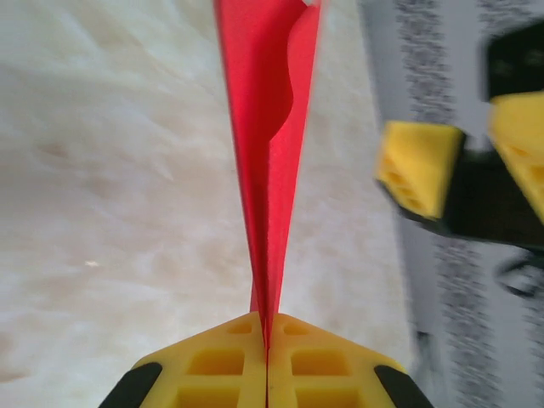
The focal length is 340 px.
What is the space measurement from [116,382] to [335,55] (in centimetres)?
47.1

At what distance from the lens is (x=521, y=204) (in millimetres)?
158

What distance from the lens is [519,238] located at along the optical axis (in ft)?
0.518

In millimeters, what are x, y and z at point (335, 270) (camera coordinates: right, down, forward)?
(84, 77, 406)

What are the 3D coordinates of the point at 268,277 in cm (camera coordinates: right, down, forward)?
(0.0, 1.5, 7.0)

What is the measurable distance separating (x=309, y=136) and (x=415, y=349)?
0.470 meters

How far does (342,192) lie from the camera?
0.446 meters

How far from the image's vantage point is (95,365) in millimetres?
181

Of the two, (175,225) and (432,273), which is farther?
(432,273)

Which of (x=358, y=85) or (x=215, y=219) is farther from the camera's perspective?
(x=358, y=85)

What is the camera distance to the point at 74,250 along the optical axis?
178 millimetres

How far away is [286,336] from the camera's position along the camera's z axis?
0.075 metres

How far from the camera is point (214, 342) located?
7.2 centimetres

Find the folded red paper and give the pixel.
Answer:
(265,144)

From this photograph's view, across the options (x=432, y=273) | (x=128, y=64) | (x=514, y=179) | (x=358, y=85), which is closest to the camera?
(x=514, y=179)

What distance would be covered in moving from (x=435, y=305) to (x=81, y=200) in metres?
0.688

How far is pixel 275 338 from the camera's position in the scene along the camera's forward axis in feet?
0.242
